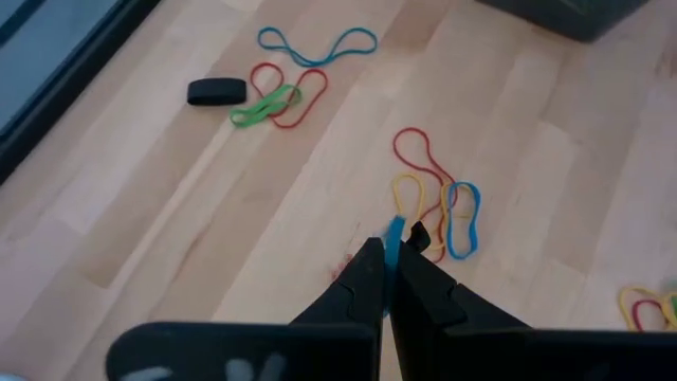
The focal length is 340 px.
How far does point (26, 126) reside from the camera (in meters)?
0.320

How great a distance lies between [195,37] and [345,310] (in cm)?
39.4

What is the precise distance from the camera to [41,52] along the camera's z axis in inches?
13.73

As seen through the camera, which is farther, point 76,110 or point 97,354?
point 76,110

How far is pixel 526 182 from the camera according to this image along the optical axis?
33.5cm

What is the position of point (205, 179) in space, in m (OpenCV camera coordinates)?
(-0.129, -0.014, 0.326)

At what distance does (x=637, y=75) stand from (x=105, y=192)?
564mm

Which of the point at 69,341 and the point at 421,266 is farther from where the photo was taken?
the point at 69,341

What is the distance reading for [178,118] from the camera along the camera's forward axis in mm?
342

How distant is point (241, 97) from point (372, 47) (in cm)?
15.1

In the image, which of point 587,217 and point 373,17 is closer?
point 587,217

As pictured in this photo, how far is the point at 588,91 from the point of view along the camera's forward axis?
1.197ft

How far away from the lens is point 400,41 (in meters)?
0.374

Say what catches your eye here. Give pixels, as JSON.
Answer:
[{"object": "blue rubber band", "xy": [394, 235]}]

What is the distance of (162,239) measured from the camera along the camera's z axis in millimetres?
309

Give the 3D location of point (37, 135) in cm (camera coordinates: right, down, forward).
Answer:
(-29.4, -5.6, 32.8)

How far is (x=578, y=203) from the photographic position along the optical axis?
0.331 metres

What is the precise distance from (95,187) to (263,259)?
0.175m
